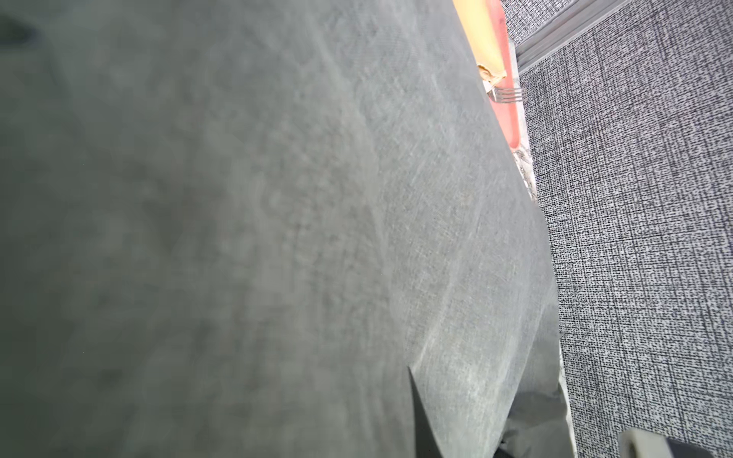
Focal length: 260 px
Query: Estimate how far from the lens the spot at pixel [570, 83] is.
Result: Approximately 47.0 cm.
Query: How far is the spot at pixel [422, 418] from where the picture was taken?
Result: Approximately 7.6 cm.
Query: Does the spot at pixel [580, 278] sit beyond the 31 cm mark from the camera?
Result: Yes.
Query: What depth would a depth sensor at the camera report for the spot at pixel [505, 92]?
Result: Approximately 38.7 cm.
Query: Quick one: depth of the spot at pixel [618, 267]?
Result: Approximately 40.2 cm.
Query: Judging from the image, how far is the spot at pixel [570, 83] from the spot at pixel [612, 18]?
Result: Approximately 9.8 cm.
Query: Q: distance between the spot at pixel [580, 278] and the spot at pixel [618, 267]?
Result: Approximately 5.2 cm.
